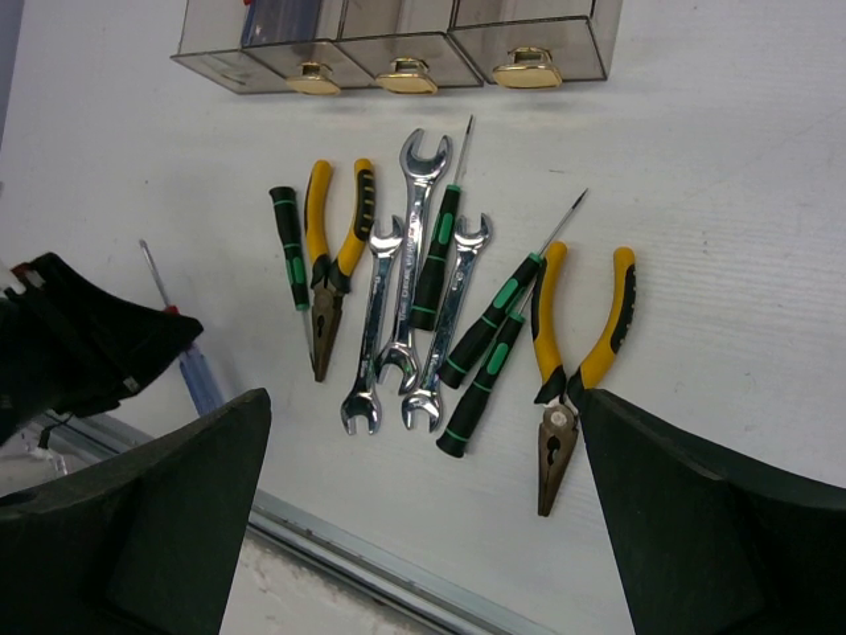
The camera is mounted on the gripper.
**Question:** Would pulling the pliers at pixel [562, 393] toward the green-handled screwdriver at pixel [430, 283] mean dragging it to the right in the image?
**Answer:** no

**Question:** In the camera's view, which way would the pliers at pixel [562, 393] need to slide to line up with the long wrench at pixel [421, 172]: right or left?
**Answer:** left

